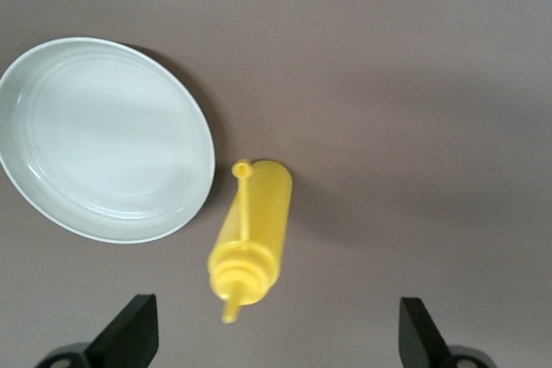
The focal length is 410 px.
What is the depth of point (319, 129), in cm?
38.6
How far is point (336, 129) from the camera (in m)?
0.39
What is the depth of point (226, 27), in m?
0.35
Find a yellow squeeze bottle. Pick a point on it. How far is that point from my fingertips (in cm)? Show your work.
Where the fingertips would meet: at (282, 306), depth ≈ 16.4 cm
Yellow squeeze bottle: at (245, 261), depth ≈ 26.2 cm
Forward = object depth - fingertip depth = 26.2 - 16.4 = 9.8 cm
Right of the fingertips ≈ -3.0 cm
Down from the fingertips ≈ 0.7 cm
Distance = sqrt(forward^2 + right^2 + down^2) = sqrt(9.8^2 + (-3.0)^2 + 0.7^2) = 10.3 cm
